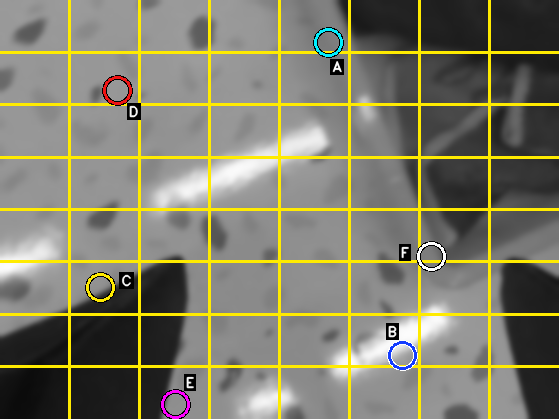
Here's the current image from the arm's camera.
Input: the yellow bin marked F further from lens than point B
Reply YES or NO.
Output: NO
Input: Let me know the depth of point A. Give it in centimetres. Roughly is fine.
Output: 27 centimeters
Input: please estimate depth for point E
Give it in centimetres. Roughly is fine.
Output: 33 centimeters
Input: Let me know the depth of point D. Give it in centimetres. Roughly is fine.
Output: 33 centimeters
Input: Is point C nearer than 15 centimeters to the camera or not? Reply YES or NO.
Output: NO
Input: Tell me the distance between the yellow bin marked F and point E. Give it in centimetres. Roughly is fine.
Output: 17 centimeters
